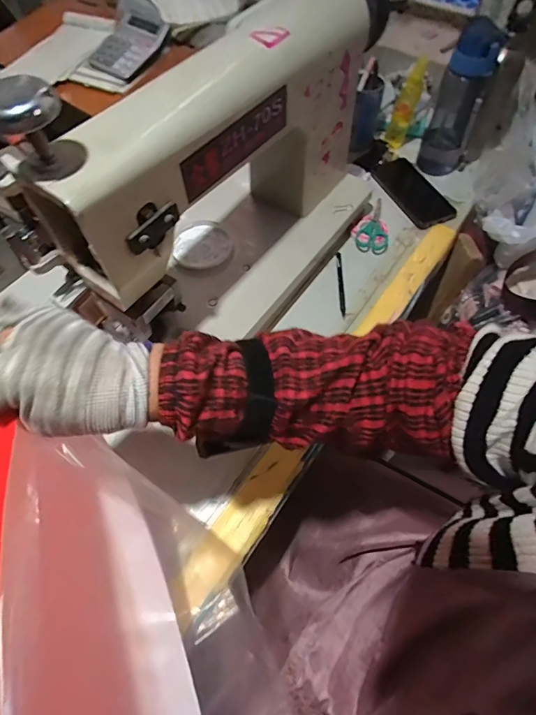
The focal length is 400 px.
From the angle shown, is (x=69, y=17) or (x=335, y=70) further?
(x=69, y=17)

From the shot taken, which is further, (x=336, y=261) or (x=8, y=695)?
(x=336, y=261)

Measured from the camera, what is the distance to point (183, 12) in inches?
34.79

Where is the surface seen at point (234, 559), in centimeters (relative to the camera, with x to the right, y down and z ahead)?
(-3.7, 22.2, 43.6)

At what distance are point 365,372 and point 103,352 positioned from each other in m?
0.188

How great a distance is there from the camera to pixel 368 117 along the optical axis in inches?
29.61

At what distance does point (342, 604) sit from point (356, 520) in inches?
4.23

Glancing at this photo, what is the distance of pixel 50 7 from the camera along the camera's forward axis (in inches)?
56.37

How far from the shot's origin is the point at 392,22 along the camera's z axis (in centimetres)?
95.4

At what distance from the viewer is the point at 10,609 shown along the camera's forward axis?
217 millimetres

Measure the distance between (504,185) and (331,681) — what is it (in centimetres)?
79.8

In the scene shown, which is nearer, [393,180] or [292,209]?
[292,209]

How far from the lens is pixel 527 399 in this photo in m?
0.237

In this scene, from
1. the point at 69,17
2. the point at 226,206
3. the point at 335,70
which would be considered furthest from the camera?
the point at 69,17

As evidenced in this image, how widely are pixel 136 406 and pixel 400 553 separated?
1.286 feet

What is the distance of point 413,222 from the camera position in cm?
68.1

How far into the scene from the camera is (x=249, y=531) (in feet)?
1.489

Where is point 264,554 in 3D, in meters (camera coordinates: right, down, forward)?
(-0.005, 0.304, 0.615)

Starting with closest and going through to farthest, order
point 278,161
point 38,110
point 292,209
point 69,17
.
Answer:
1. point 38,110
2. point 278,161
3. point 292,209
4. point 69,17

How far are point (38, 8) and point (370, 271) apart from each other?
69.92 inches

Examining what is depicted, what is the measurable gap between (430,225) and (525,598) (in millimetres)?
595

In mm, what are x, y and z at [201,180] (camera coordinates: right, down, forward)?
(-65, -173, 388)

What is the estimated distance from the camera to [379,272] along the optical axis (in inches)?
25.11
